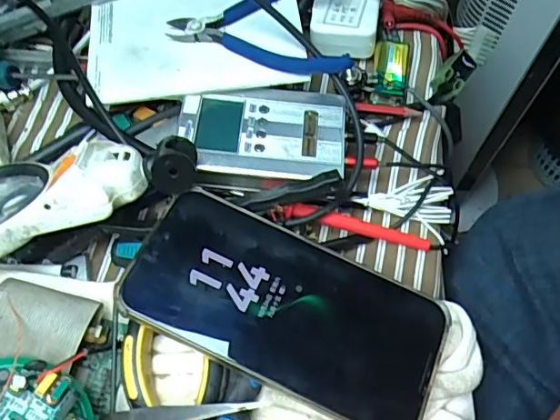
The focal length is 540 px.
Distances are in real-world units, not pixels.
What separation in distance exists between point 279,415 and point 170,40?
0.237 meters

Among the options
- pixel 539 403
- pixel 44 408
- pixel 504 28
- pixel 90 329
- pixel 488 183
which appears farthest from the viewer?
pixel 488 183

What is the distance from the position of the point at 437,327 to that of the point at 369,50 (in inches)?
8.14

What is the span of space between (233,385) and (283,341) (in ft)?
0.112

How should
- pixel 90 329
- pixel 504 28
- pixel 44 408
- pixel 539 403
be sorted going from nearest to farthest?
pixel 44 408, pixel 90 329, pixel 539 403, pixel 504 28

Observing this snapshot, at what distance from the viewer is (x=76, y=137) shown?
1.190 ft

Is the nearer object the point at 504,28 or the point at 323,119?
the point at 323,119

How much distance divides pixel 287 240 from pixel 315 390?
8.0cm

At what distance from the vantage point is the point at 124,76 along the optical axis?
1.114ft

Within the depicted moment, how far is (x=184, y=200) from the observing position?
0.297 m

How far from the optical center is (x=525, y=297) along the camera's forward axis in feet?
1.141

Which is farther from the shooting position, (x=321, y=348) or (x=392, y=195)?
(x=392, y=195)

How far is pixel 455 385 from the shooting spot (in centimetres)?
28.6

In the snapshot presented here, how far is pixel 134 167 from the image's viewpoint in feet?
0.939

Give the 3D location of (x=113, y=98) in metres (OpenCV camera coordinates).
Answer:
(-0.103, -0.069, 0.335)

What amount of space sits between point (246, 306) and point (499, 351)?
0.584 ft

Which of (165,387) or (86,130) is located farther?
(86,130)

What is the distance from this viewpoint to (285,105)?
34.1cm

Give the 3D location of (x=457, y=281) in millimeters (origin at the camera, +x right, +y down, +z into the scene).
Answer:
(123, 49, 373)

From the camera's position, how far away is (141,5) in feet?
1.202

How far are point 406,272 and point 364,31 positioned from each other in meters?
0.168

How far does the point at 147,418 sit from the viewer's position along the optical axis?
0.845 ft

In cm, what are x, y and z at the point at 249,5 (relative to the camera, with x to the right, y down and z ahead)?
(-1.9, -12.4, 32.9)
